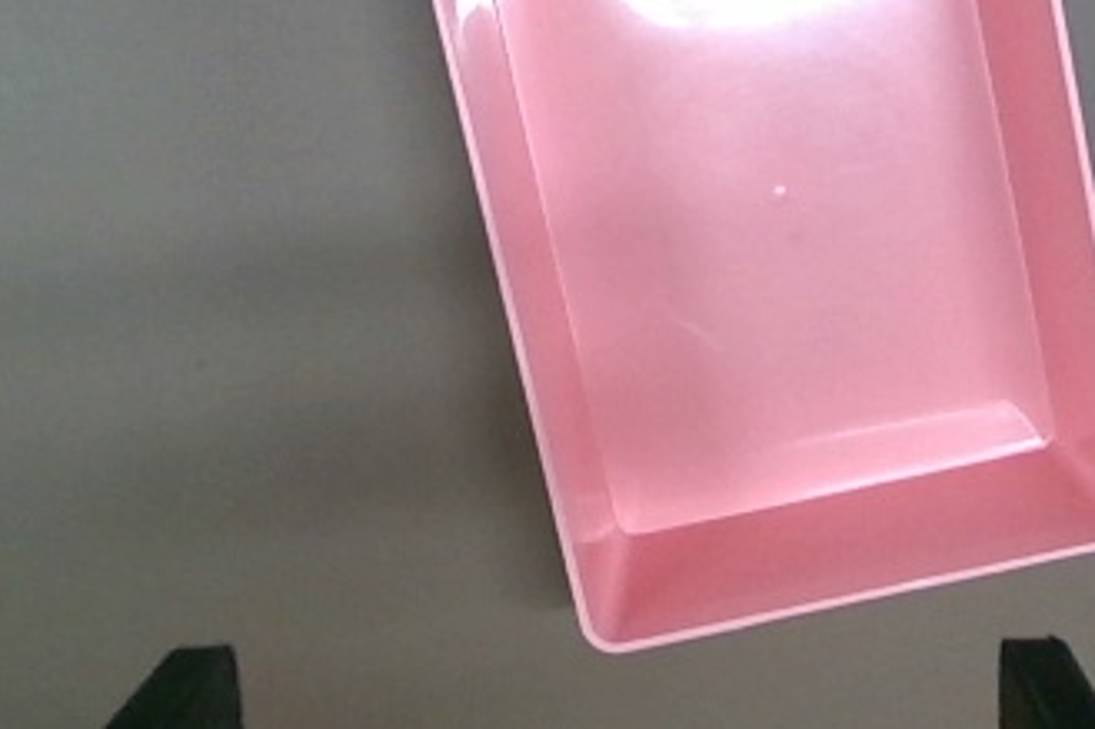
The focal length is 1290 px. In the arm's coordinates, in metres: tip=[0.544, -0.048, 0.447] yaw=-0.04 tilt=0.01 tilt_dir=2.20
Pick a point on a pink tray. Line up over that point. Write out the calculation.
Pink tray: at (507, 154)
Going straight down, the gripper lands at: (682, 215)
Gap right in the image: about -0.076 m
Gap up in the image: about 0.033 m
Image right, in the arm's axes = (cos(yaw), sin(yaw)) = (cos(-0.04), sin(-0.04)) = (0.999, -0.040)
Image up, in the arm's axes = (-sin(yaw), cos(yaw)) = (0.040, 0.999)
Move = gap right * image right + gap up * image up = -0.076 * (0.999, -0.040) + 0.033 * (0.040, 0.999) = (-0.075, 0.036) m
Target = tip + move = (0.544, -0.048) + (-0.075, 0.036) = (0.469, -0.012) m
Distance to move = sqrt((-0.075)^2 + 0.036^2) = 0.083 m
Lined up to begin with (within 0.02 m)? 0.083 >= 0.02, so no
